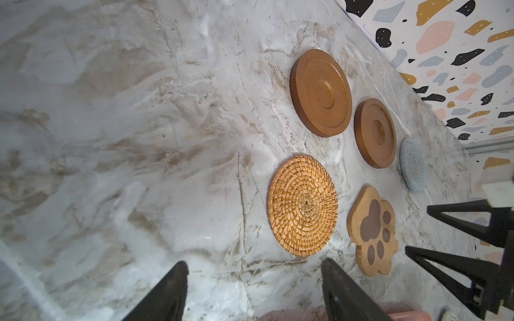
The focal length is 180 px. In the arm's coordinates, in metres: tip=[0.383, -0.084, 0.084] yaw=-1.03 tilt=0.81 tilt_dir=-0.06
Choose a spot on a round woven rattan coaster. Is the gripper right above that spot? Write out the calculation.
Round woven rattan coaster: pixel (302, 197)
Going straight down, the gripper lands at: (212, 242)
Offset right in the image ≈ 0.102 m
Offset up in the image ≈ 0.036 m
Image right, in the arm's axes = (cos(yaw), sin(yaw)) = (cos(-1.03), sin(-1.03)) = (0.515, -0.857)
Image up, in the arm's axes = (-sin(yaw), cos(yaw)) = (0.857, 0.515)
Move = offset right · image right + offset up · image up = 0.102 · (0.515, -0.857) + 0.036 · (0.857, 0.515) = (0.083, -0.069) m
Target = tip + move = (0.383, -0.084) + (0.083, -0.069) = (0.466, -0.153) m
Length of the move = √(0.083² + (-0.069)²) = 0.108 m
Lined up (within 0.02 m)? 0.108 ≥ 0.02, so no
